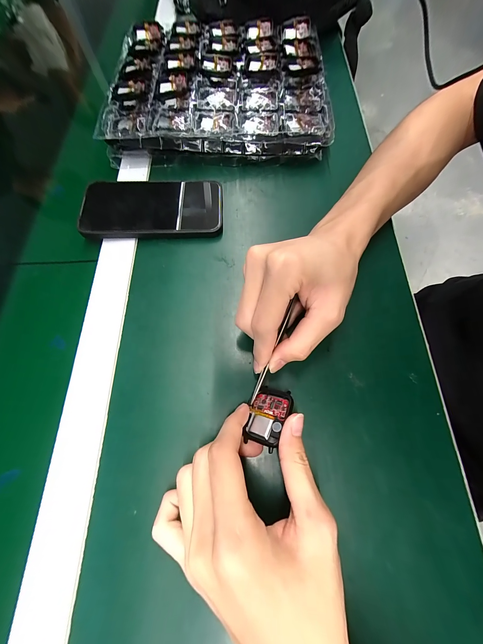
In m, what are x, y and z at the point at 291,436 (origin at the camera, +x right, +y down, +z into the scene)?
(0.036, 0.083, 0.168)

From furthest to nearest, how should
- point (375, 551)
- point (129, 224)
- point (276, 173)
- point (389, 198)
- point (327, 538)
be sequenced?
point (276, 173)
point (129, 224)
point (389, 198)
point (375, 551)
point (327, 538)

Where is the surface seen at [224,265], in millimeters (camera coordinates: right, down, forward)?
(-19, -62, 258)

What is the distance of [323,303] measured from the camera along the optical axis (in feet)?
0.586

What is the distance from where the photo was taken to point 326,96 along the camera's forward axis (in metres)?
0.290

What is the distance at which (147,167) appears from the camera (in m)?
0.309

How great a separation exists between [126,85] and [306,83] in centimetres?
23.3

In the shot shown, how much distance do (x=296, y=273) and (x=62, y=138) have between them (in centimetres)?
143.5

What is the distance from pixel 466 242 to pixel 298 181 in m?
1.185

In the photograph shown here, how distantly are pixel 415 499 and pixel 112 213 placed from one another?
0.394 meters

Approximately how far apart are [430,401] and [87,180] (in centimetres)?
155.0

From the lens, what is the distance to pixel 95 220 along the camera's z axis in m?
0.263

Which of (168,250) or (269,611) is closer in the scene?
(269,611)

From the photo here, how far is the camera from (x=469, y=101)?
0.249 meters

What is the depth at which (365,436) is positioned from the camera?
0.195m

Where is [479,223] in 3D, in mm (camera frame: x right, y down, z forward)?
(1148, -474, 1123)

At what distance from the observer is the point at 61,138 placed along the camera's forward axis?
1.031 metres

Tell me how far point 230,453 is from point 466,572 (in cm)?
19.4

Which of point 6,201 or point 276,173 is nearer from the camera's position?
point 276,173

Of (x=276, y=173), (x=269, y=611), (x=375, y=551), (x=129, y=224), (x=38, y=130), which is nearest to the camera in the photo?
(x=269, y=611)

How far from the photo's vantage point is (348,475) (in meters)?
0.187

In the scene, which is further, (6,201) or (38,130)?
(6,201)

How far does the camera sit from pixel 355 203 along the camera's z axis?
0.721 ft
